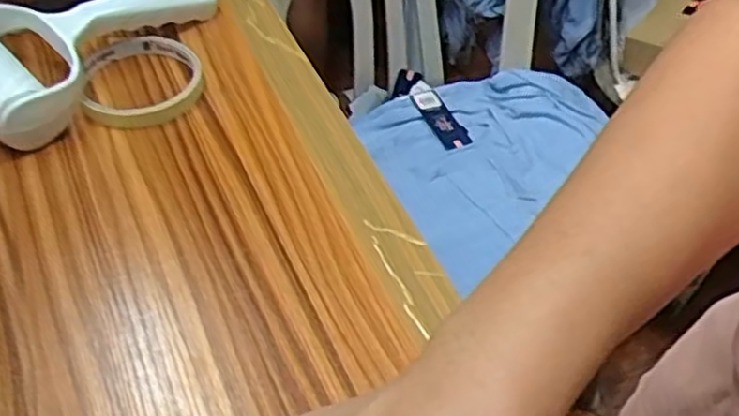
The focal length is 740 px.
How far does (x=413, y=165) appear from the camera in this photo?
1.041 meters

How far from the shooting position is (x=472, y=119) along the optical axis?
111.7 cm

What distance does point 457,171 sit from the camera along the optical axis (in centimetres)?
104.1

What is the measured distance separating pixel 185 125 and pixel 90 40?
0.093 meters

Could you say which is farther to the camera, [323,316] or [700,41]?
[323,316]

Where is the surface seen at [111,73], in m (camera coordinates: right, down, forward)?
(-0.182, -0.095, 0.524)

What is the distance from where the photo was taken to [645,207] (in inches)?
9.45

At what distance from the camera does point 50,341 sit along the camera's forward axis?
37.9 centimetres

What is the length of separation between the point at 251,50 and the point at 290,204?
0.519ft

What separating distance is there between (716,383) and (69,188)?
1.258ft

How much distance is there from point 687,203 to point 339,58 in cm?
148.5

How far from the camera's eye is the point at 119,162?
0.467 meters

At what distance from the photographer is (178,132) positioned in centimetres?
48.8

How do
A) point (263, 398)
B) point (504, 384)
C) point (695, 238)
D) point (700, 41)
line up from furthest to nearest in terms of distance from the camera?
point (263, 398) > point (700, 41) > point (695, 238) > point (504, 384)

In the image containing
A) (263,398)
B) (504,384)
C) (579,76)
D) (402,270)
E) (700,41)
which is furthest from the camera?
(579,76)

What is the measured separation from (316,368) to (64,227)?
177mm

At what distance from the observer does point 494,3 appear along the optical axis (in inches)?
51.56

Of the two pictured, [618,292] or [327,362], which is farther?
[327,362]

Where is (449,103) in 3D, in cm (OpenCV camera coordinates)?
(12.3, -16.0, 113.7)

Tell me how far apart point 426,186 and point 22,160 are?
624mm

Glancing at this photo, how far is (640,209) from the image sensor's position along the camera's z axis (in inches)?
9.43

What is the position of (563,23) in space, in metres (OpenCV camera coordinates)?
(0.333, -0.317, 1.277)

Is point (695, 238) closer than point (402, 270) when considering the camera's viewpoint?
Yes
